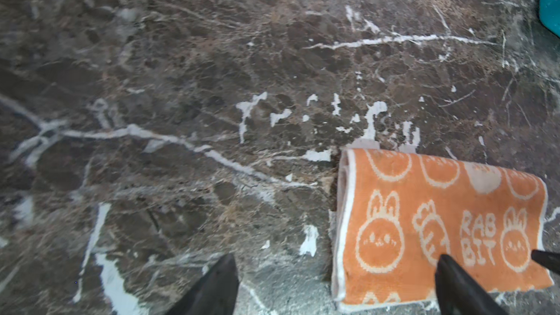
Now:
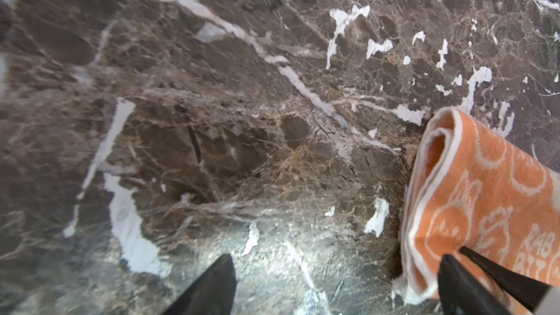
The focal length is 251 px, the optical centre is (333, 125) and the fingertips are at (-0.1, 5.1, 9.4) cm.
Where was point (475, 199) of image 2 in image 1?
[397, 206]
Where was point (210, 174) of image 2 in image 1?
[167, 237]
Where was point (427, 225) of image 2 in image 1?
[354, 243]
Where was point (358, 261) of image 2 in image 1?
[299, 280]
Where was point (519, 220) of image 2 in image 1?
[447, 211]
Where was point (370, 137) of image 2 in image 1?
[288, 180]
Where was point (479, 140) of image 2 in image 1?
[376, 165]
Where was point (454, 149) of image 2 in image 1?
[352, 180]
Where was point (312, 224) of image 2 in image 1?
[253, 257]
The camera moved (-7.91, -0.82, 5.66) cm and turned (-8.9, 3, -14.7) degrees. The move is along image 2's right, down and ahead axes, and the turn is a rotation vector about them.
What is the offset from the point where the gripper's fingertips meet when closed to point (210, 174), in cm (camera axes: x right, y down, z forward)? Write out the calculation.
In image 1: (167, 237)
Lens distortion: small
Without the rotation = (167, 237) rotated by (8.9, -3, 14.7) degrees = (137, 151)
Shift in x = 137 - 210 = -73 px
Pixels from centre = 137 - 333 = -196 px
Depth = (focal length × move right - pixels from centre × move ahead) / shift = (251 × (-7.91) - (-196) × 5.66) / (-73) = (-1985.41 - (-1109.36)) / (-73) = -876.05 / (-73) = 12.0 cm
Right of the camera ≈ -5.9 cm
Down from the camera ≈ 2.2 cm
From the fingertips = (right, down, depth) - fingertips = (-5.9, 2.2, 12.0) - (-0.1, 5.1, 9.4) = (-5.8, -2.9, 2.6) cm
Would closing now pinch that exact spot? no
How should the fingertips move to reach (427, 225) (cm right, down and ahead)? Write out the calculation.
In image 1: (354, 243)
Lens distortion: small
Without the rotation = (354, 243) rotated by (8.9, -3, 14.7) degrees = (316, 198)
Shift in x = 316 - 427 = -111 px
Pixels from centre = 316 - 333 = -17 px
Depth = (focal length × move right - pixels from centre × move ahead) / shift = (251 × (-7.91) - (-17) × 5.66) / (-111) = (-1985.41 - (-96.22)) / (-111) = -1889.19 / (-111) = 17.0 cm
Right of the camera ≈ 6.4 cm
Down from the camera ≈ 6.4 cm
From the fingertips = (right, down, depth) - fingertips = (6.4, 6.4, 17.0) - (-0.1, 5.1, 9.4) = (6.5, 1.3, 7.6) cm
Would closing now pinch that exact spot? no
